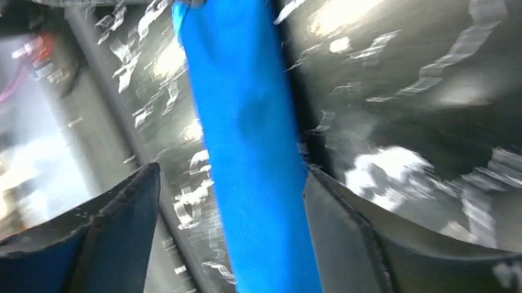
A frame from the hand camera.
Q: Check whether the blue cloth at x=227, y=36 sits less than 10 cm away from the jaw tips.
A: yes
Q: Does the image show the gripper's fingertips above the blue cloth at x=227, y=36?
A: no
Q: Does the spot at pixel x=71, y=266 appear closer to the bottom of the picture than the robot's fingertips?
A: yes
